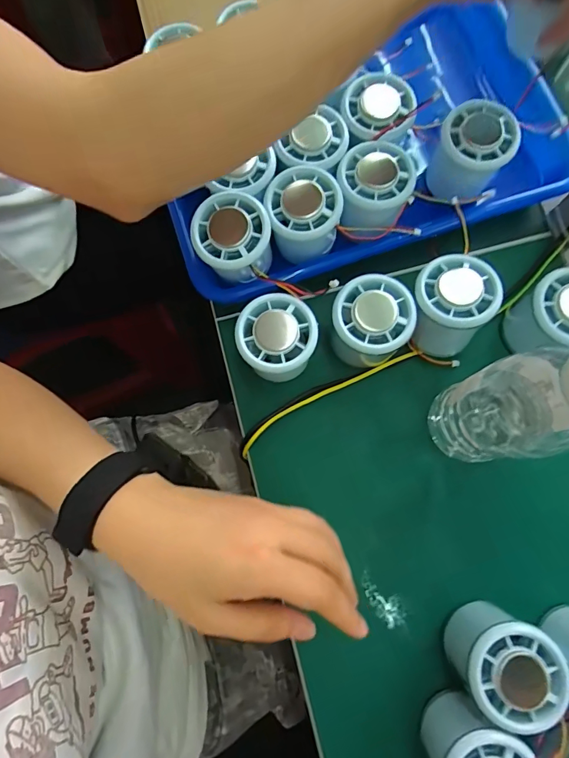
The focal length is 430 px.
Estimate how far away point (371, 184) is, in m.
0.311
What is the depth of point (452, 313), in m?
0.288
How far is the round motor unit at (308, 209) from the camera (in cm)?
32.9
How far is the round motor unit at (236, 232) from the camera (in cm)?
32.3
